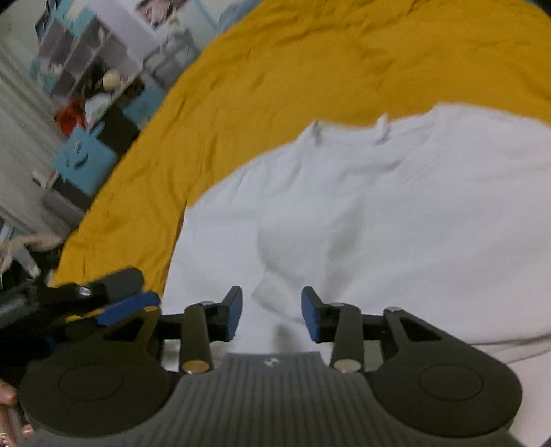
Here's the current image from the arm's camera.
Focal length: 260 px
Find the real distance, not the image one, between the surface at [355, 273] and the surface at [441, 224].
[A] 1.1cm
[B] 4.0cm
[C] 2.1cm
[D] 7.6cm
D
Find the real distance, not the image one, between the surface at [251, 309] and the surface at [436, 105].
[A] 51.5cm
[B] 28.4cm
B
Find the real distance, not the image one, between the surface at [216, 119] and the surface at [148, 315].
[A] 107.3cm
[B] 229.3cm
[C] 50.2cm
[D] 23.5cm
C
Find how much deeper the surface at [216, 119] is than the surface at [441, 224] in this image.
[A] 328.2cm
[B] 154.0cm
[C] 33.9cm
[D] 72.2cm
C
